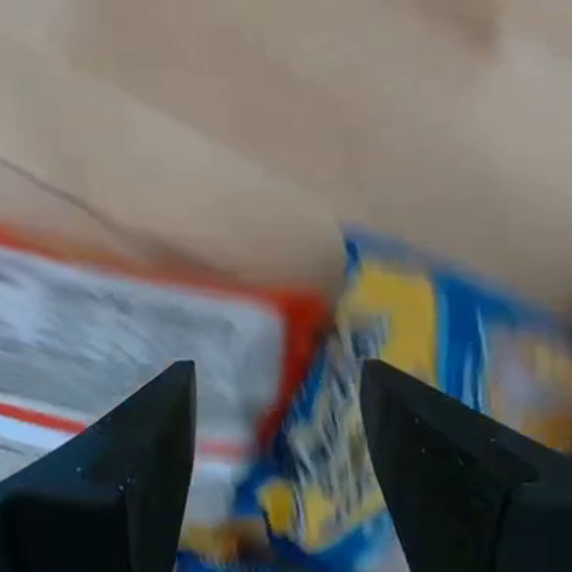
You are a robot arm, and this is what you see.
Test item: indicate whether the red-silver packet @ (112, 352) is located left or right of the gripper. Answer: left
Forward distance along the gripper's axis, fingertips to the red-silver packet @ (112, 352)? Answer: 0.070 m
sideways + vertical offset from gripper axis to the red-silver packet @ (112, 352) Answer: left by 0.054 m, down by 0.030 m
